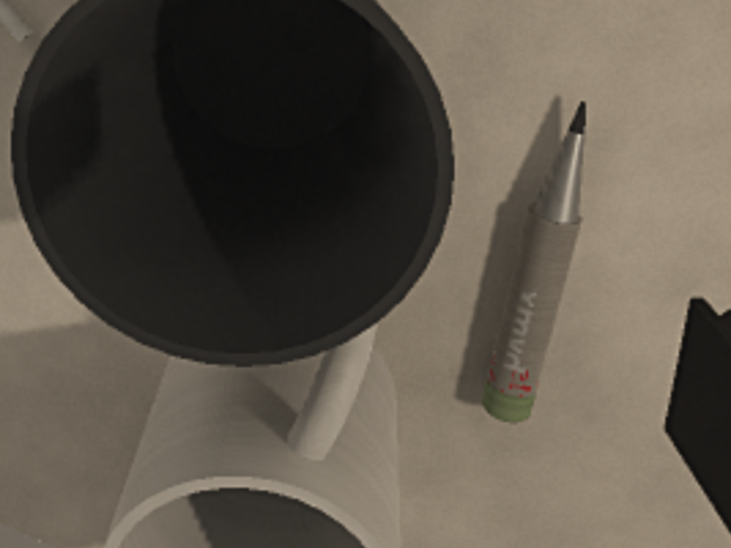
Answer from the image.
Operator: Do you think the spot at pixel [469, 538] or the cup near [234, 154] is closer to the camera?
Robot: the cup near [234, 154]
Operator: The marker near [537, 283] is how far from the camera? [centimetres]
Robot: 28.8 centimetres
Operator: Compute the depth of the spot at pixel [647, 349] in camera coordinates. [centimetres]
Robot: 31.3 centimetres
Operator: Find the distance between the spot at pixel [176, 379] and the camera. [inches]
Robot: 11.2 inches
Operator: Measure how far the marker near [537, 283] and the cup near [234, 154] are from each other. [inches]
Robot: 3.5 inches
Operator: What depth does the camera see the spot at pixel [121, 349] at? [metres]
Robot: 0.316 metres
